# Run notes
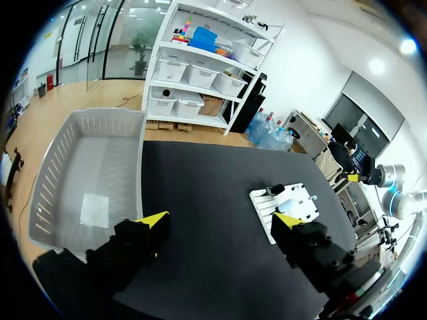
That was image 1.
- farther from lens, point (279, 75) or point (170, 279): point (279, 75)
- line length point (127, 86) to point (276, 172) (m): 2.83
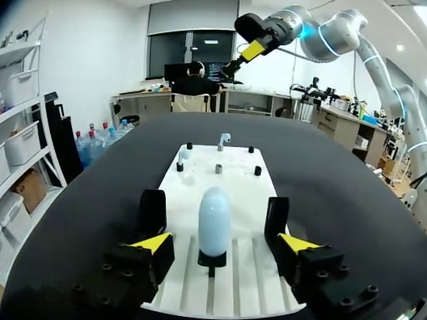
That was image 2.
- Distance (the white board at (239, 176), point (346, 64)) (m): 3.44
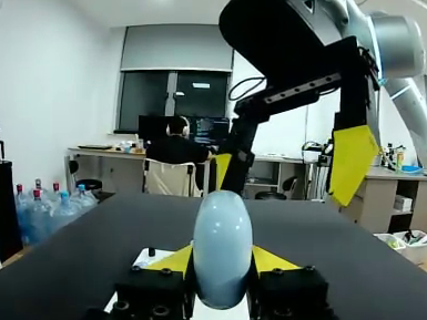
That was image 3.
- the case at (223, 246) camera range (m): 0.09
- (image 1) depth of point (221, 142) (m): 1.82
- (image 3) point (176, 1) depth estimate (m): 2.24
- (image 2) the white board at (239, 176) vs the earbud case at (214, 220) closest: earbud case
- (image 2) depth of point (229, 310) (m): 0.09
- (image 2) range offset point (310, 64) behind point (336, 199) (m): 2.04
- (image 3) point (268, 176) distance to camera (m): 2.81
